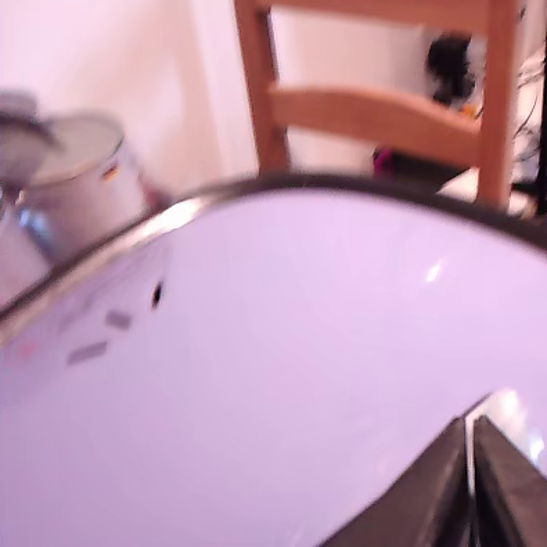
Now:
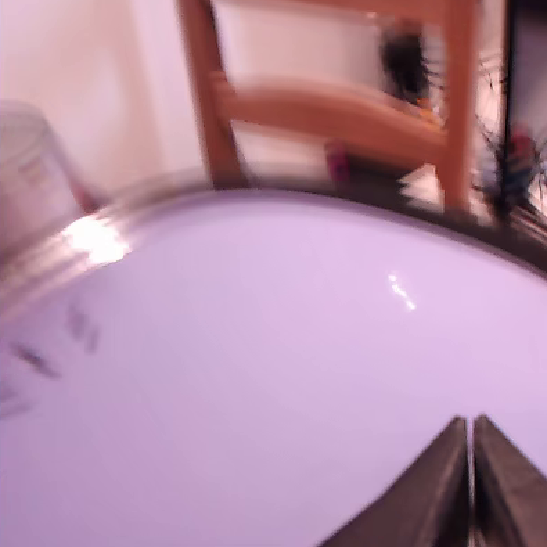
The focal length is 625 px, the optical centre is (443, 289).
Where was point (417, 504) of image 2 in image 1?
on the gripper
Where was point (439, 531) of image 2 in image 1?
on the gripper
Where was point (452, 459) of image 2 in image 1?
on the gripper
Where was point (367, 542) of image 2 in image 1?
on the gripper
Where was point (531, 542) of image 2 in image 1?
on the gripper
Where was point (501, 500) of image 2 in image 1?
on the gripper
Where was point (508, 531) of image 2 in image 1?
on the gripper
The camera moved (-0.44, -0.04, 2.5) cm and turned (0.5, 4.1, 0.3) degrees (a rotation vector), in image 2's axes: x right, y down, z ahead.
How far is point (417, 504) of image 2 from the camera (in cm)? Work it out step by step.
In image 1: it moves with the camera, so can't triangulate
Depth by eye ≈ 9.3 cm
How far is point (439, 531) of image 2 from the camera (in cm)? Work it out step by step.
In image 1: it moves with the camera, so can't triangulate
Depth by eye ≈ 9.0 cm
